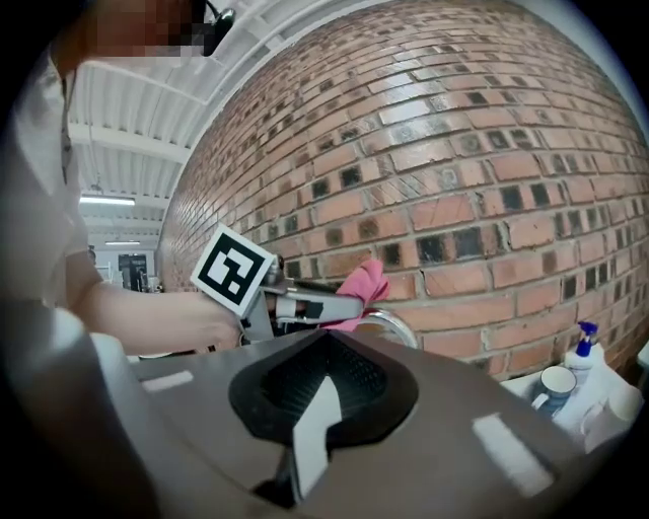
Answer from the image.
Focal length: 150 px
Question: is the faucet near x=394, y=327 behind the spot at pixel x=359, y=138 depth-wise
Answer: no

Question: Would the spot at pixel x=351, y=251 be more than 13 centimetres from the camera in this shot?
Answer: yes

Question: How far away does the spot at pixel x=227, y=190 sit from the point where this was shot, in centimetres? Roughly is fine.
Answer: 58 centimetres

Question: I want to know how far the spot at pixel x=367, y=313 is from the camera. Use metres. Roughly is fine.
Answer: 0.21 metres

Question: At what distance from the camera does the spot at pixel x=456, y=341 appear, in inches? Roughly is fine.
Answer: 8 inches

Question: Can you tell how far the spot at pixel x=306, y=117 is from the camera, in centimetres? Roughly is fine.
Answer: 36 centimetres

